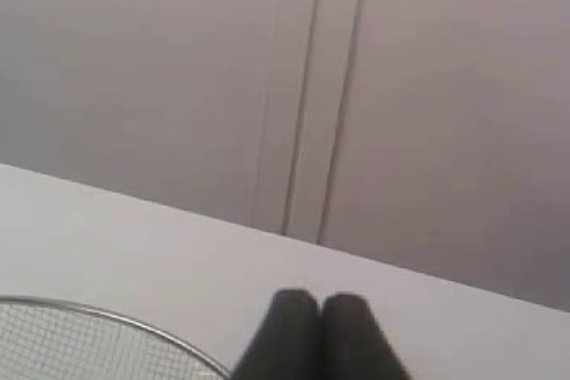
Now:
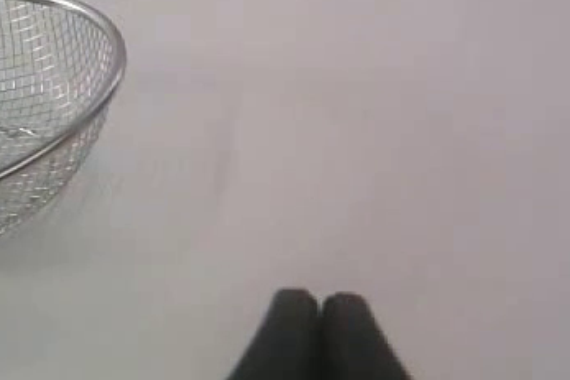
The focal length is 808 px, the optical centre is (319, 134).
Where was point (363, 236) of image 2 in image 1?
out of view
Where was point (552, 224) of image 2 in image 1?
out of view
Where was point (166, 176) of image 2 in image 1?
out of view
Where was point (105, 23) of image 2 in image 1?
out of view
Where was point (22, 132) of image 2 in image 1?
out of view
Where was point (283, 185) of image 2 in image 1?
out of view
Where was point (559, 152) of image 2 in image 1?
out of view
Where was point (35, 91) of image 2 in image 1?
out of view
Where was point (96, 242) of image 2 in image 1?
out of view
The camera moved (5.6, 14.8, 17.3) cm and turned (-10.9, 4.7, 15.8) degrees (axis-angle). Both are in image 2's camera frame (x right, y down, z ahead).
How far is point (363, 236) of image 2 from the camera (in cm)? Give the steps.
Match in image 1: out of view, so can't triangulate
Estimated depth ≈ 35.7 cm
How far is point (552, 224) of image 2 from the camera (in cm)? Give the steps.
Match in image 1: out of view, so can't triangulate
Estimated depth ≈ 35.0 cm
